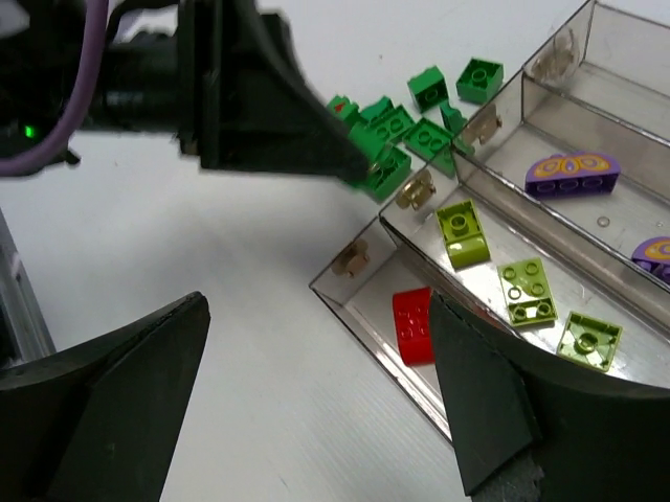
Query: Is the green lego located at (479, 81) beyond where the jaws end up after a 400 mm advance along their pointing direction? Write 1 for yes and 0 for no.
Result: 0
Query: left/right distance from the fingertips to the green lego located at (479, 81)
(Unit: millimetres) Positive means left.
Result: -139
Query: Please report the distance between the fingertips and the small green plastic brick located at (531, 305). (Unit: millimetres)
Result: 217
